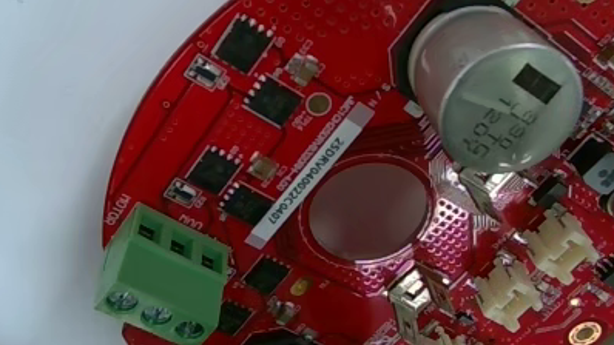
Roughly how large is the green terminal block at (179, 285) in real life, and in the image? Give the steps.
Actual span ~ 2.0 cm
Edges: (107, 251), (220, 305)
Apparent span = sqrt((220 - 107)**2 + (305 - 251)**2) = 125 px
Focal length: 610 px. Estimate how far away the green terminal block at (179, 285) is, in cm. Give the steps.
Depth = focal length * actual span / apparent span = 610 * 2.0 / 125 = 9.8 cm
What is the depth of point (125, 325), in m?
0.108
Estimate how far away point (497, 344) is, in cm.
11.7
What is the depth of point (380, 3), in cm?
9.5
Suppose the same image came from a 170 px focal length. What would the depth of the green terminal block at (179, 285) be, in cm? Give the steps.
Depth = focal length * actual span / apparent span = 170 * 2.0 / 125 = 2.7 cm
